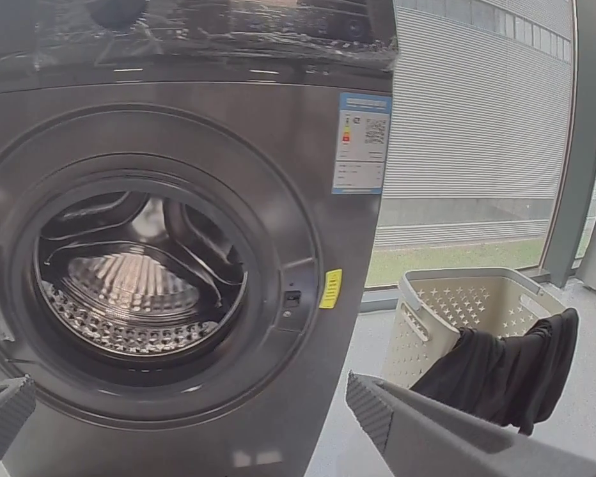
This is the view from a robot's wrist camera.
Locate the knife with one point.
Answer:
I can't see the knife here.
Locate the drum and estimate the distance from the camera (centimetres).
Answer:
column 134, row 287, 62.5cm
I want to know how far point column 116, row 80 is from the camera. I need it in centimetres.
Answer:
About 25.8cm.
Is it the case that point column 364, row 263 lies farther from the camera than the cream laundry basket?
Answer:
No.
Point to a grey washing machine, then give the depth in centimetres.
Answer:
column 138, row 234, 60.4cm
